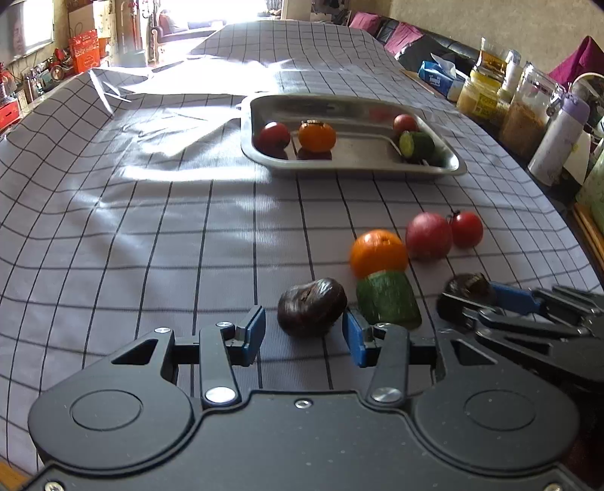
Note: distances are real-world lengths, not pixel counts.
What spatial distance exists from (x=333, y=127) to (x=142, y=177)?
0.242 m

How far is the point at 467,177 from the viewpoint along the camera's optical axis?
0.324 m

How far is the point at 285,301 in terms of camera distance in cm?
15.9

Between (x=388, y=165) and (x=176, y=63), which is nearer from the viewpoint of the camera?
(x=388, y=165)

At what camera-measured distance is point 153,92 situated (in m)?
0.390

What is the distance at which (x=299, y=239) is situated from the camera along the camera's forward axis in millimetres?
220

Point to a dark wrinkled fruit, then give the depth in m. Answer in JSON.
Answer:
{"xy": [312, 306], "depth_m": 0.145}

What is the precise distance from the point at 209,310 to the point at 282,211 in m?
0.106

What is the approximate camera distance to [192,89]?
408 millimetres

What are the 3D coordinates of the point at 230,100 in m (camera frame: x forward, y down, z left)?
(0.377, -0.221, 0.115)

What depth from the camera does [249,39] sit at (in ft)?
2.144

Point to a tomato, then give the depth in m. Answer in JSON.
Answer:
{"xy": [274, 136], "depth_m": 0.273}

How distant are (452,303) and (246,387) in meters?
0.139

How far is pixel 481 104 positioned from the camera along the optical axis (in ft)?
1.491

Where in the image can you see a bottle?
(559, 144)

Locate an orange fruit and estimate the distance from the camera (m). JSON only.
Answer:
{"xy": [317, 136], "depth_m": 0.285}

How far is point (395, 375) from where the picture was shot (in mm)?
68

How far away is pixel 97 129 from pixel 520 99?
2.428 feet

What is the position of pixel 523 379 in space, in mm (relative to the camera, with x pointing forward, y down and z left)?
(53, 37, -60)

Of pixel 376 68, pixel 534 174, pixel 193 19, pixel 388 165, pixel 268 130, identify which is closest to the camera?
pixel 388 165

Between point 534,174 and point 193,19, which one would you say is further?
point 193,19
